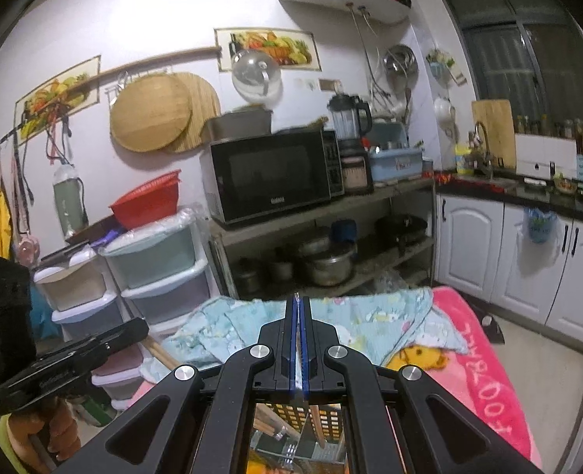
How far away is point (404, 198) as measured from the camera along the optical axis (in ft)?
4.605

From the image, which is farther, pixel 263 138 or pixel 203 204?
pixel 203 204

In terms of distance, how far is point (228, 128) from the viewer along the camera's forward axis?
68.1 centimetres

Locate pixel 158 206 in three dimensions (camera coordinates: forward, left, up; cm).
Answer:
(67.5, 42.3, 9.9)

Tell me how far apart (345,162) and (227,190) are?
484mm

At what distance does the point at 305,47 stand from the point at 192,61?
0.640 m

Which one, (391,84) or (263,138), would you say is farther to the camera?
(391,84)

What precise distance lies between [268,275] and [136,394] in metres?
0.797

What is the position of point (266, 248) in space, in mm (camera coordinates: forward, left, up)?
(1172, 120, -56)

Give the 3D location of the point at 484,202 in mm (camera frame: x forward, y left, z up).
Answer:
(910, -974, 185)

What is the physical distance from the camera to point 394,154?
3.407 feet

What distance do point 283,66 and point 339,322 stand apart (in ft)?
4.043

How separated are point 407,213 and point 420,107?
761 mm

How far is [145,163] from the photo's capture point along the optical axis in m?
0.866

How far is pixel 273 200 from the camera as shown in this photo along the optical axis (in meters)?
0.778

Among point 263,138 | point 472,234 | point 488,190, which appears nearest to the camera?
point 263,138

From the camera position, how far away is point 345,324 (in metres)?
0.523

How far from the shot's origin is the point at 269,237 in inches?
46.20

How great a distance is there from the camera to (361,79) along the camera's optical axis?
4.066 ft

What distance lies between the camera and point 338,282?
3.228 ft

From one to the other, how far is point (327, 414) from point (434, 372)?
0.252m

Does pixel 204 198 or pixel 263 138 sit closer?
pixel 263 138

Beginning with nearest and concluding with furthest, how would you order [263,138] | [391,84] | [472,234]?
[263,138], [472,234], [391,84]
